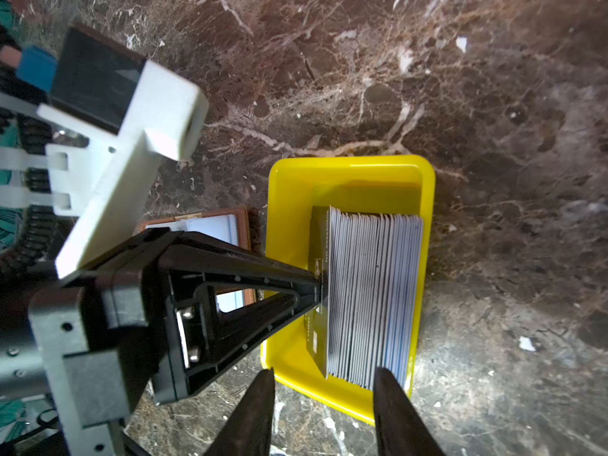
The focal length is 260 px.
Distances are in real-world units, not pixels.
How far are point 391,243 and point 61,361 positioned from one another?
0.424 feet

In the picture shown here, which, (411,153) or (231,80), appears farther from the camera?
(231,80)

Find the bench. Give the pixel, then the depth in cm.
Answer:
(551,118), 12.1 cm

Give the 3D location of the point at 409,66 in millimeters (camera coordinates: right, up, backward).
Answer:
(66, 93, -157)

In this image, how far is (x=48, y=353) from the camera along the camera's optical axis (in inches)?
3.35

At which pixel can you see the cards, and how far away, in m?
(374,300), 0.126 m

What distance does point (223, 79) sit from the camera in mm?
242

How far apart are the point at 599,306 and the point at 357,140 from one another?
0.505ft

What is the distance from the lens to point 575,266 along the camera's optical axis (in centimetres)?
11.7

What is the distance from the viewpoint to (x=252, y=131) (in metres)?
0.225

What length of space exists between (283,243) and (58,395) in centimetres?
11.4

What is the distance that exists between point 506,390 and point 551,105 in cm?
14.3

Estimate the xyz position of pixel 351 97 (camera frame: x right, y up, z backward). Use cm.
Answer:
(3.4, 8.4, -17.7)

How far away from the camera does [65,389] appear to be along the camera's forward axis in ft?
0.288

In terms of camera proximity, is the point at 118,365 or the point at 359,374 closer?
the point at 118,365

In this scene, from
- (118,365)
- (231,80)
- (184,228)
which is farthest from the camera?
(184,228)

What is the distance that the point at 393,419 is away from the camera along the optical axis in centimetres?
6.5

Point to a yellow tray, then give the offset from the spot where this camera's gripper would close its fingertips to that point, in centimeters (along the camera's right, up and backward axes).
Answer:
(295, 189), offset (-1.1, 7.7, -7.8)

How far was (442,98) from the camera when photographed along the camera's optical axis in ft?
0.483

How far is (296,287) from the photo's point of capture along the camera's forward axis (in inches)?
5.59
